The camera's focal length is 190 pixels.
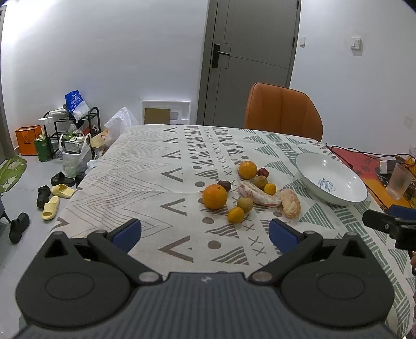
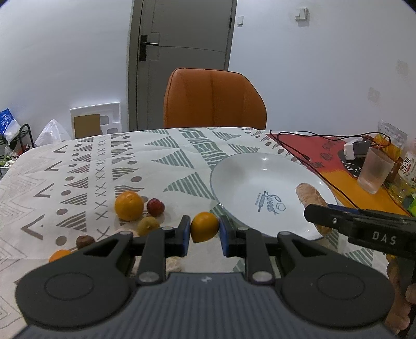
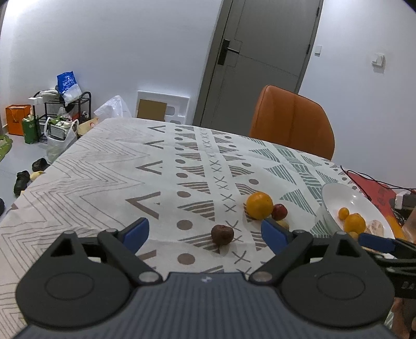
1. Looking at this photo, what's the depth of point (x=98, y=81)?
1.42 meters
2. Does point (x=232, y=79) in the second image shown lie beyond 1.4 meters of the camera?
no
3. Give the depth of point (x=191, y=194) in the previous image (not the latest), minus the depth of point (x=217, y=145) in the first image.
-0.23 meters
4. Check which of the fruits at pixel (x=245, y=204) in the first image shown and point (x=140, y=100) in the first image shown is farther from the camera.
point (x=140, y=100) in the first image shown
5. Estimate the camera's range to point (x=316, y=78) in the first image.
1.28 meters
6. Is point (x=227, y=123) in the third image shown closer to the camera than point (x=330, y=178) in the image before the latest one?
no
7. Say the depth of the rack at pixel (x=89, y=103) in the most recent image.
1.49 meters
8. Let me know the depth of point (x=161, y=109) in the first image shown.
1.72 meters
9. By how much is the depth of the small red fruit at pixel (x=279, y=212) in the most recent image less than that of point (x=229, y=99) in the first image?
1.51 meters
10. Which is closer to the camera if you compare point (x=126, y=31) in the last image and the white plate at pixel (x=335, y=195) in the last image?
the white plate at pixel (x=335, y=195) in the last image
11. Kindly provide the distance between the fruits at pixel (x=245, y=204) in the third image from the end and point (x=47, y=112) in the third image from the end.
2.18 meters
